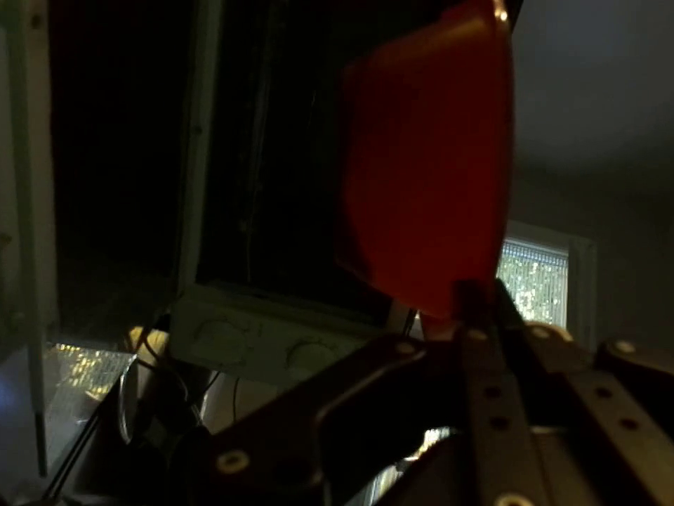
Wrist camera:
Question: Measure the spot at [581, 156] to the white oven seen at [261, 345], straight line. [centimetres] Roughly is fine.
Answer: 223 centimetres

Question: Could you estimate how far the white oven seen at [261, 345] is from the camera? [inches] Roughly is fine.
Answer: 16 inches

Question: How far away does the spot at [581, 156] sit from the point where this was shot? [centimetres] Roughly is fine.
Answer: 225 centimetres

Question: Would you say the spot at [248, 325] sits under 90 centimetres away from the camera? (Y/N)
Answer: Y

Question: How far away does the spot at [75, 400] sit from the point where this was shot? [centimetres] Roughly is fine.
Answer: 28 centimetres

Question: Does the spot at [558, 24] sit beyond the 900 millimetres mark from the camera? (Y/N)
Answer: Y

